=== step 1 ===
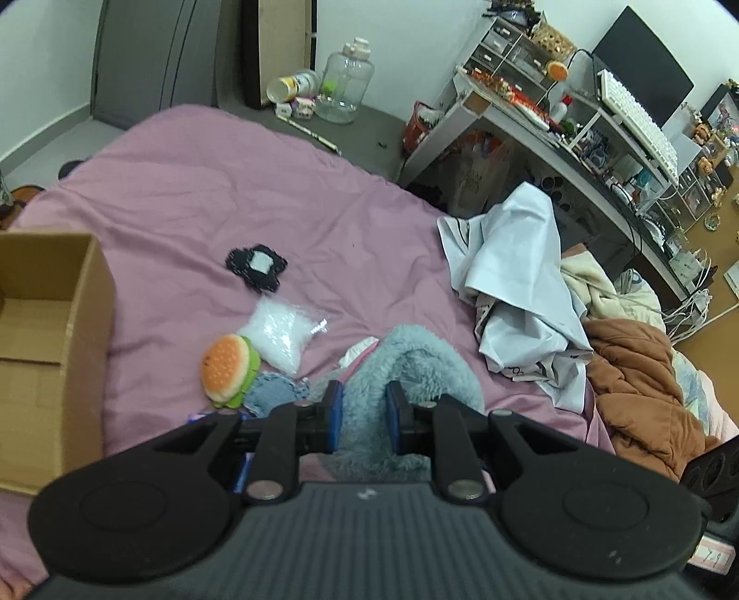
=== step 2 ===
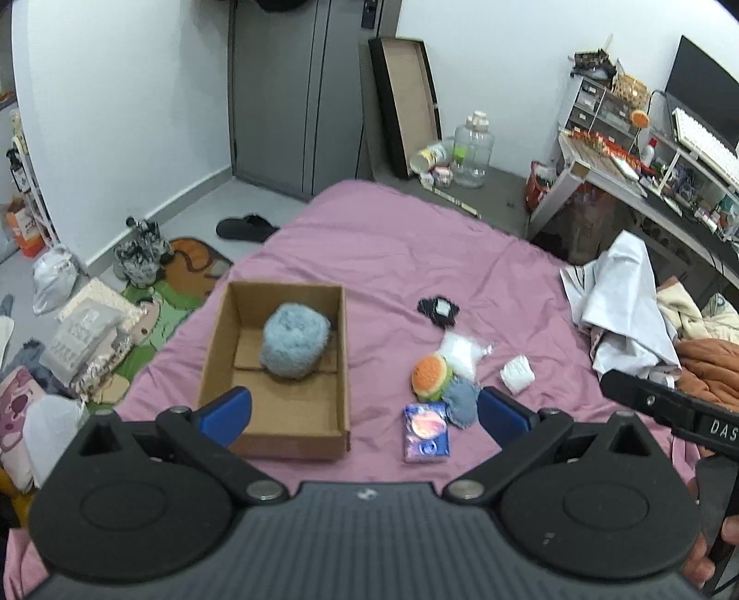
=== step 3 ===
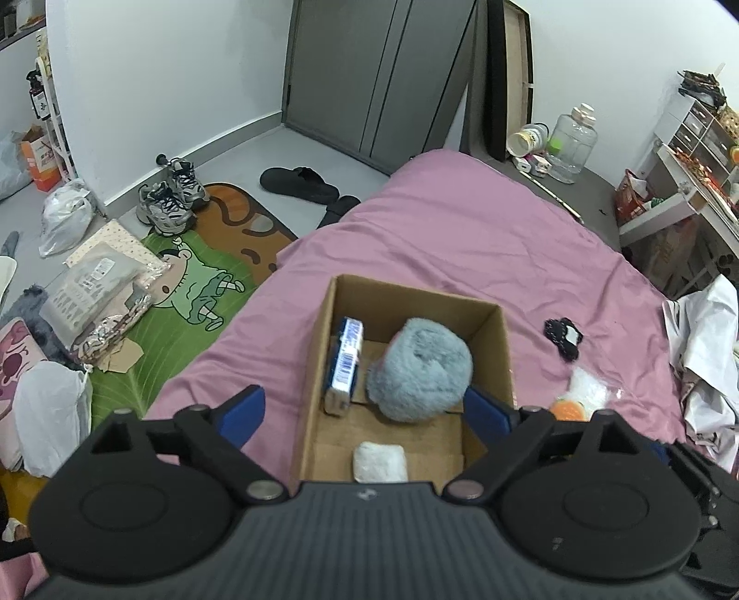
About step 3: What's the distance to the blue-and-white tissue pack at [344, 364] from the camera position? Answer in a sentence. From where the picture was taken, the blue-and-white tissue pack at [344, 364] is about 27.8 cm away.
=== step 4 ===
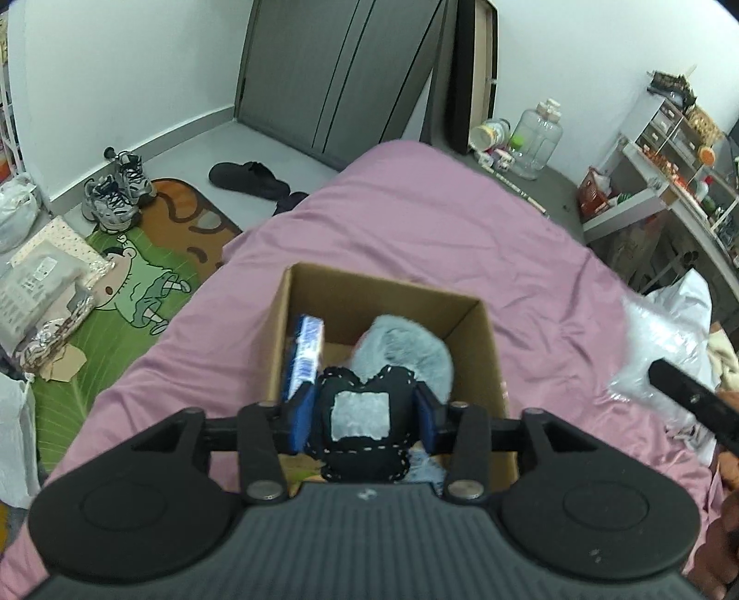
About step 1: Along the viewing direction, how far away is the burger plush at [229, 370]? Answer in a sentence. From the look of it, the burger plush at [229, 370] is 26.1 cm from the camera.
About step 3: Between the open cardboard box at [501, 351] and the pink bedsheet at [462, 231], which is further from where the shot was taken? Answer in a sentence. Seen from the camera, of the pink bedsheet at [462, 231] and the open cardboard box at [501, 351] the further one is the pink bedsheet.
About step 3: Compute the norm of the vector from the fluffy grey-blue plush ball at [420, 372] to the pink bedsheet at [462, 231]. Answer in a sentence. distance from the fluffy grey-blue plush ball at [420, 372] to the pink bedsheet at [462, 231] is roughly 28.4 cm
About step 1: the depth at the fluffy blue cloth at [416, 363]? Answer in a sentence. Measured from the camera, the fluffy blue cloth at [416, 363] is 16.3 cm away.
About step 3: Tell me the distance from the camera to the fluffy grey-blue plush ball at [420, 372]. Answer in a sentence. The camera is separated from the fluffy grey-blue plush ball at [420, 372] by 27.4 cm.
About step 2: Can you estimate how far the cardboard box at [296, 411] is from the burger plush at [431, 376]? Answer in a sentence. Going straight from the burger plush at [431, 376] to the cardboard box at [296, 411] covers 17.7 cm.
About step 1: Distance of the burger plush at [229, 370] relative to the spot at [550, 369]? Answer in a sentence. The segment joining the spot at [550, 369] and the burger plush at [229, 370] has a length of 43.0 cm.
